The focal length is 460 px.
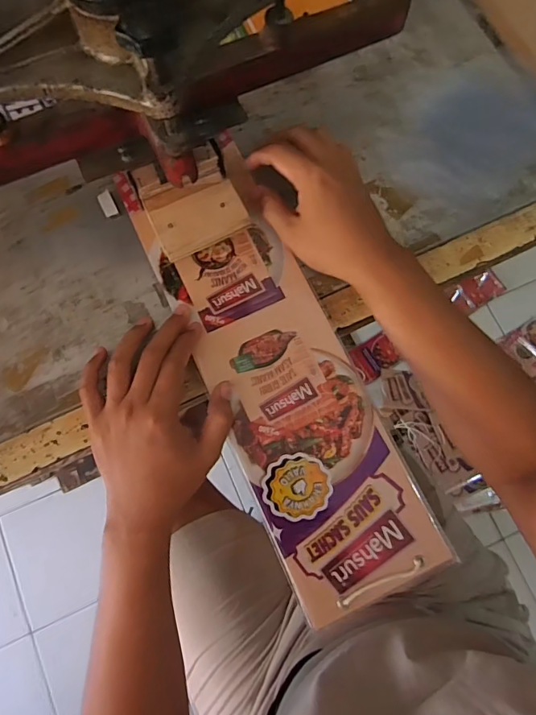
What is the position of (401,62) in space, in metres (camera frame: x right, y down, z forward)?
(0.143, -0.316, 0.487)

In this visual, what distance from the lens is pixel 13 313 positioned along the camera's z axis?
1.356 ft

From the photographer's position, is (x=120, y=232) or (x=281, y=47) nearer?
(x=281, y=47)

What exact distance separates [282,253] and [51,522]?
1141 mm

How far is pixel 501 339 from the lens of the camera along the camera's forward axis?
138.1 cm

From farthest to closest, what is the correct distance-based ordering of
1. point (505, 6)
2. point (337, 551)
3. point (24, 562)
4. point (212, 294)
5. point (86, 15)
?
point (24, 562)
point (505, 6)
point (212, 294)
point (337, 551)
point (86, 15)

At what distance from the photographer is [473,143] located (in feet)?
1.499

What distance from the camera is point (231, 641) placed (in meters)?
0.546

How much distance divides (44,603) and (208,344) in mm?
1165

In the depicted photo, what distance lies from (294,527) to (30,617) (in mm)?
1171

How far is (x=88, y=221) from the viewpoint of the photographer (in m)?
0.435

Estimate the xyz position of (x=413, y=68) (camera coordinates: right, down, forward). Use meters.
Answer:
(0.155, -0.308, 0.485)

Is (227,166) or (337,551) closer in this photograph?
(337,551)

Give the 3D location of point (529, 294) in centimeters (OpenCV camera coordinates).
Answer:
(90.4, -21.9, 157.7)

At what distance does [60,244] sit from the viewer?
43.1cm

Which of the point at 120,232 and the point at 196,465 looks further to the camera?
the point at 120,232

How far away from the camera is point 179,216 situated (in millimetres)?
398

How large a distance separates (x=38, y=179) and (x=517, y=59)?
517mm

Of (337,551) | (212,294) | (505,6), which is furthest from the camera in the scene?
(505,6)

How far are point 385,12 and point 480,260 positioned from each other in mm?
238

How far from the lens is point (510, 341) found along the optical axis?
1.365m

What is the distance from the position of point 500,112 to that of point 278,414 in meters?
0.383

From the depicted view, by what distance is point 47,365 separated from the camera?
1.318 feet
